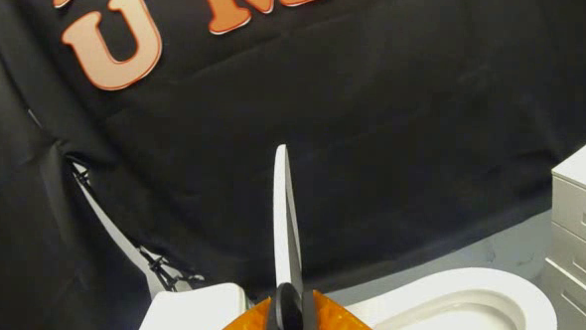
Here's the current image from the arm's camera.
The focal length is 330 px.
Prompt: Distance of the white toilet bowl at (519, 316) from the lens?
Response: 0.460 m

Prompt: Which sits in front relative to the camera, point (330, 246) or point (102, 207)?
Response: point (102, 207)

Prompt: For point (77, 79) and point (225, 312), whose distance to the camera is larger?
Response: point (77, 79)

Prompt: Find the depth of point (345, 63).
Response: 1.021 m

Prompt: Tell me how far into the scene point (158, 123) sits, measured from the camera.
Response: 1.064 m

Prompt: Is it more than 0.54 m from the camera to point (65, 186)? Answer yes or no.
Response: yes

